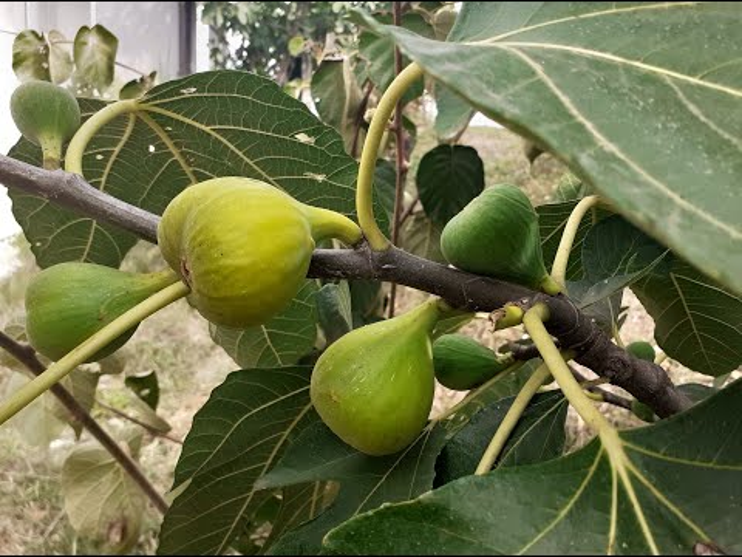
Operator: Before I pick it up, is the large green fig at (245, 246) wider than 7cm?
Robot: No.
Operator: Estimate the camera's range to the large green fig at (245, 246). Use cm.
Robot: Maybe 43.5cm.
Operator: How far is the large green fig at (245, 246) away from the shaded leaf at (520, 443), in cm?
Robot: About 17.4cm.
